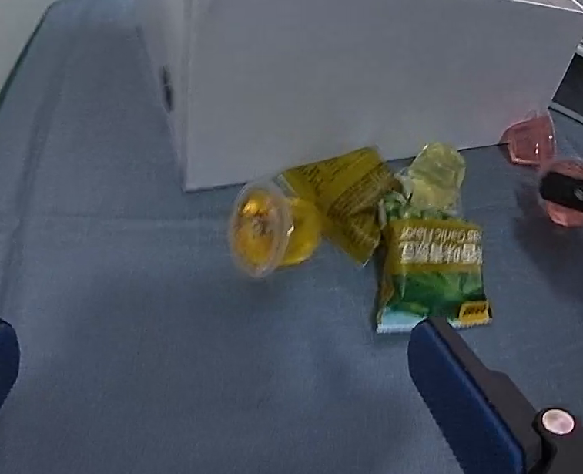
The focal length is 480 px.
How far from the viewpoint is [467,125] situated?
30.2cm

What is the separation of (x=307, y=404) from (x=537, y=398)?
4.83 inches

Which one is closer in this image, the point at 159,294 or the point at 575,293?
the point at 159,294

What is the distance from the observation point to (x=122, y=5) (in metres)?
0.387

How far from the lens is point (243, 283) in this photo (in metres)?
0.228

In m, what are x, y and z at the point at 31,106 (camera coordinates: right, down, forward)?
(-0.175, -0.087, 0.279)

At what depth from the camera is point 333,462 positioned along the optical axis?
18.1cm

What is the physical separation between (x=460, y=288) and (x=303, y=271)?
0.081m

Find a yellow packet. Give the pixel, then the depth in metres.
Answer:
(342, 198), 0.244 metres

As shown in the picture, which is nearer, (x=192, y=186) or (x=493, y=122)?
(x=192, y=186)

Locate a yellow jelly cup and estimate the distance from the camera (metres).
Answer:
[265,229], 0.218 metres

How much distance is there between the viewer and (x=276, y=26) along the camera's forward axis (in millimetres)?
193

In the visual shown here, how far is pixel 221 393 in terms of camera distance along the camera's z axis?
191 mm

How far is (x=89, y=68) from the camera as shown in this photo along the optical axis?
31.6 centimetres

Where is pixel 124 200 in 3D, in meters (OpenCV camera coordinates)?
(-0.090, -0.019, 0.244)

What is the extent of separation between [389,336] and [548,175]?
14.9 cm

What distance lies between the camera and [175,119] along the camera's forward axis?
9.34 inches

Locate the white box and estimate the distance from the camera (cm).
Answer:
(365, 82), 23.8 cm

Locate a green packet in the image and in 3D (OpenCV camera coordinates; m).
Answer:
(434, 275), at (0.071, 0.020, 0.226)

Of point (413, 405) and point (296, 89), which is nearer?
point (413, 405)

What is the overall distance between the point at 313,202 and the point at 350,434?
0.124 meters

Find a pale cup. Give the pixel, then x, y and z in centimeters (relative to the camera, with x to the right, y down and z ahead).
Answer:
(438,171), at (8.8, -3.7, 27.0)
